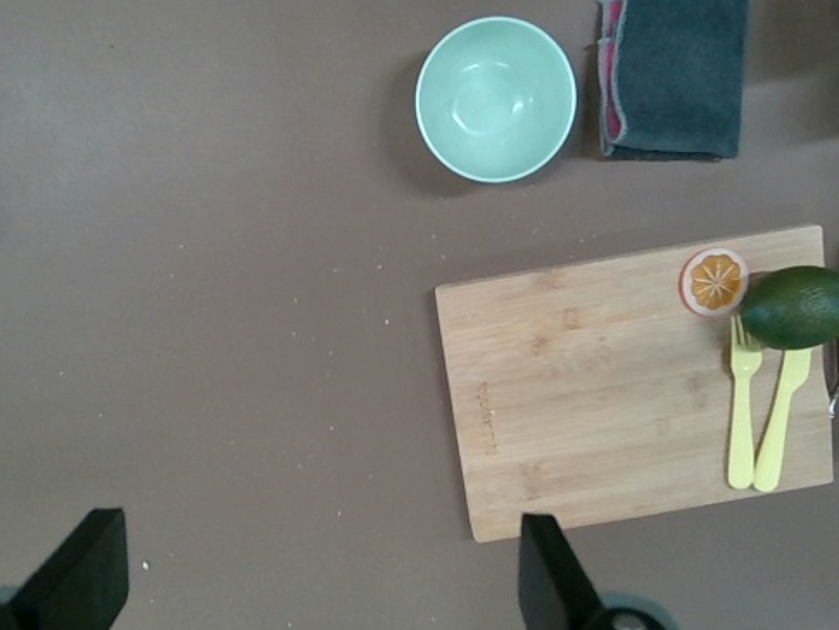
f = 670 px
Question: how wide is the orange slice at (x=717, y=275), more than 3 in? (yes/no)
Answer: no

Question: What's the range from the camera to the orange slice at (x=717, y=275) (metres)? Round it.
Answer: approximately 0.56 m

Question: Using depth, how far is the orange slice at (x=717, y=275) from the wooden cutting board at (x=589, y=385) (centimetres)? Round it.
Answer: approximately 14 cm

